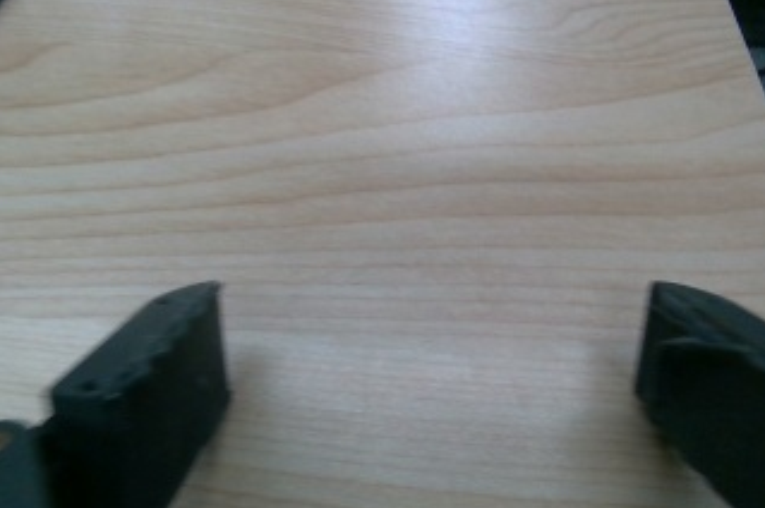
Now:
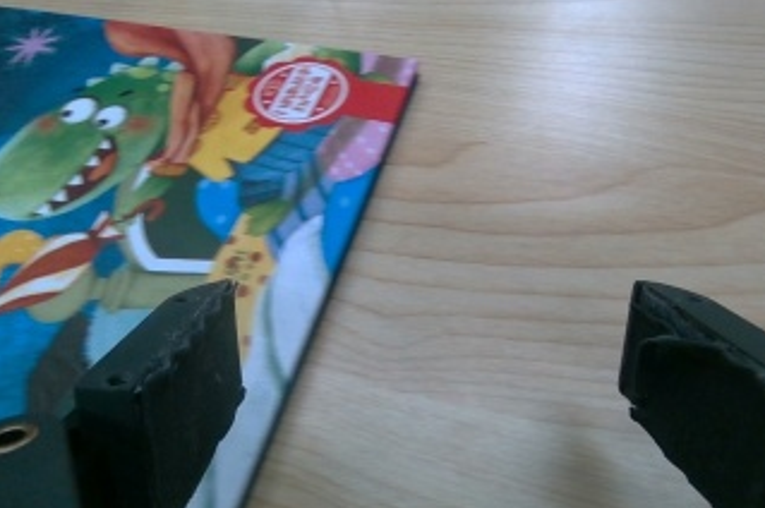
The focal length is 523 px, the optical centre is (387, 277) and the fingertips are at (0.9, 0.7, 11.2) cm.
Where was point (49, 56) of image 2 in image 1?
out of view
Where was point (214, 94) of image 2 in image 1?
out of view
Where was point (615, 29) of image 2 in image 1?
out of view
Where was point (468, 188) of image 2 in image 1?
[36, 90]
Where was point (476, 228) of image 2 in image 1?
[30, 131]
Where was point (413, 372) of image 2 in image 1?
out of view
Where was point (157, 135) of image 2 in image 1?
out of view
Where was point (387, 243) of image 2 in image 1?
out of view
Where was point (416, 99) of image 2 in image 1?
[6, 3]
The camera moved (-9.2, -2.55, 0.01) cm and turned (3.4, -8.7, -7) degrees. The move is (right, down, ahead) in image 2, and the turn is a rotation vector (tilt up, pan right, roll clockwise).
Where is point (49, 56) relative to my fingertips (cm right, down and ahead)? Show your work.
Same point in image 1: out of view, so can't triangulate
Estimated depth ≈ 19.7 cm
Right of the camera ≈ -12.9 cm
Down from the camera ≈ -8.4 cm
From the fingertips = (right, down, depth) − fingertips = (-12.9, -8.4, 19.7) − (0.9, 0.7, 11.2) = (-13.8, -9.1, 8.5) cm
Between the fingers? no
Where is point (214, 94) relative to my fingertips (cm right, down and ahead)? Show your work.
Same point in image 1: out of view, so can't triangulate
Estimated depth ≈ 17.8 cm
Right of the camera = (x − centre x) × depth / focal length = (214 − 387) × 17.8 / 523 = -5.9 cm
Down from the camera = (y − centre y) × depth / focal length = (94 − 277) × 17.8 / 523 = -6.2 cm
From the fingertips = (right, down, depth) − fingertips = (-5.9, -6.2, 17.8) − (0.9, 0.7, 11.2) = (-6.8, -6.9, 6.6) cm
Between the fingers? no
